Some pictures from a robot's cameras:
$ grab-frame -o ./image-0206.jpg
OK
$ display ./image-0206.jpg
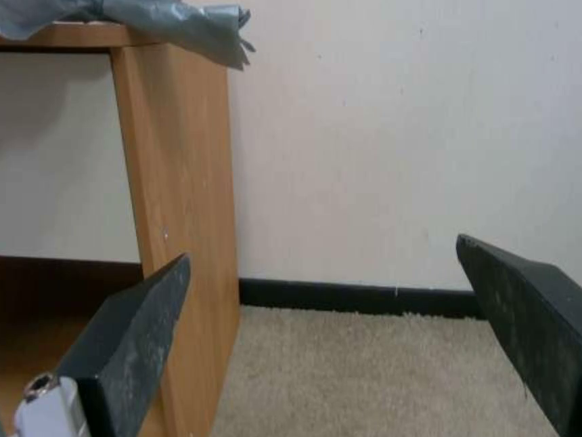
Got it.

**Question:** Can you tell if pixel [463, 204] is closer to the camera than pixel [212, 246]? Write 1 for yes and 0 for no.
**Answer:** 0

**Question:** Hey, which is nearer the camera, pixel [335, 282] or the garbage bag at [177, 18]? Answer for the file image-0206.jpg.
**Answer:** Between pixel [335, 282] and the garbage bag at [177, 18], the one that comes first in depth is the garbage bag at [177, 18].

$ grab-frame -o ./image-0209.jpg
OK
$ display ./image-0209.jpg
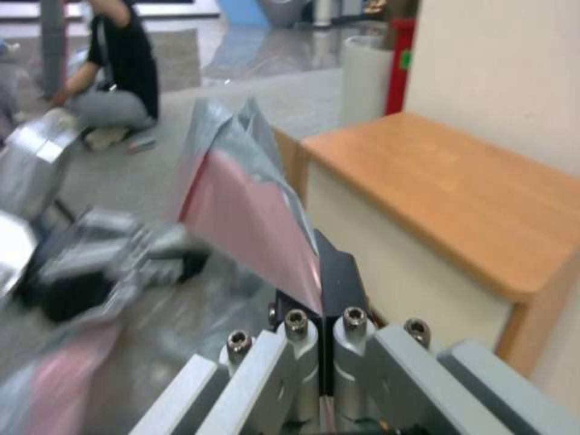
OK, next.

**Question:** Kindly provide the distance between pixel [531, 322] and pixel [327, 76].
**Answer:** The distance separating pixel [531, 322] and pixel [327, 76] is roughly 2758 mm.

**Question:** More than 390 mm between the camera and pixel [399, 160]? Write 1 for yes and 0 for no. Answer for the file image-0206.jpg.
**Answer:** 1

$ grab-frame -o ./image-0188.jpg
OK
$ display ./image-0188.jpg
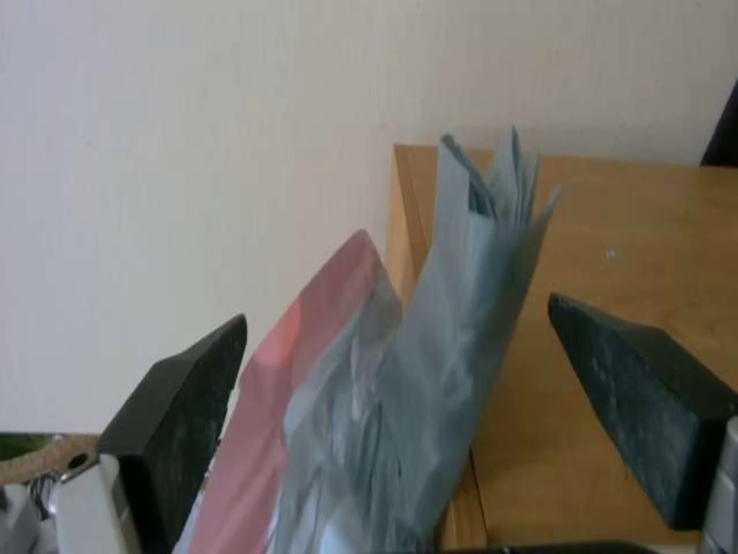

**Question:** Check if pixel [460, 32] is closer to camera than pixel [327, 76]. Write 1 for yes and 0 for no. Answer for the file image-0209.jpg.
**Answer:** 1

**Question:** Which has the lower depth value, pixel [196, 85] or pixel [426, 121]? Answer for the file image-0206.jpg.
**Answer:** Between pixel [196, 85] and pixel [426, 121], the one more in the foreground is pixel [196, 85].

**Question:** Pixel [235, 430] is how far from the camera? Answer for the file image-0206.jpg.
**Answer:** Pixel [235, 430] appears at a camera distance of 550 mm.

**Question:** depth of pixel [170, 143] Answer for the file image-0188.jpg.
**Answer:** The distance between the lens and pixel [170, 143] is 443 mm.

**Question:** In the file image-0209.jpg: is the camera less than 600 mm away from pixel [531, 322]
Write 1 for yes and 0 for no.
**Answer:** 1

